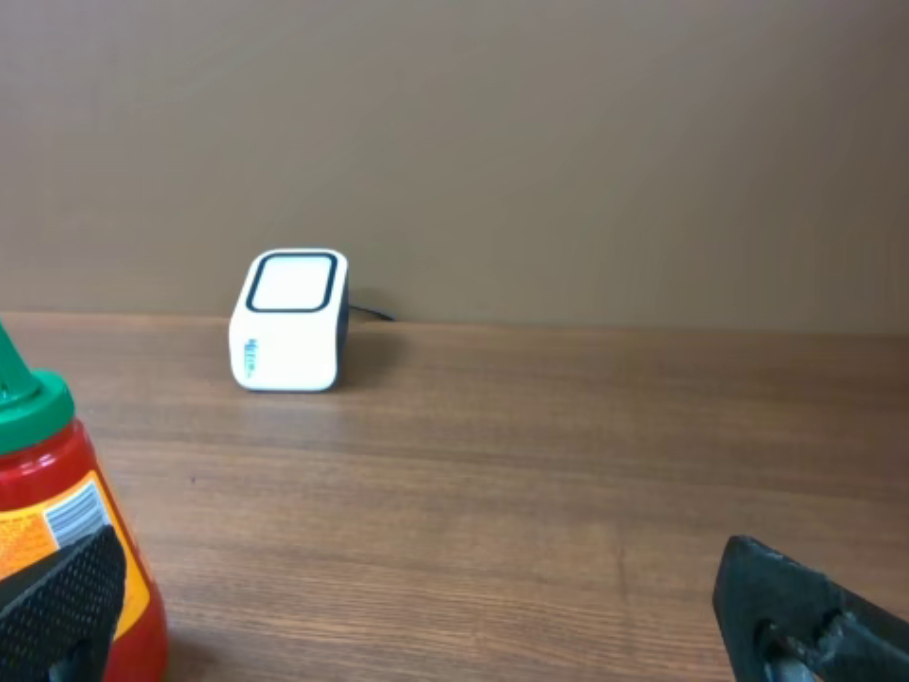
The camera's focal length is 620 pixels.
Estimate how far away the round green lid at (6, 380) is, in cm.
21.9
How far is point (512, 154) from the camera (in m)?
0.562
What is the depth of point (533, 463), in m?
0.423
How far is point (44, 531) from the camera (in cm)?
21.5
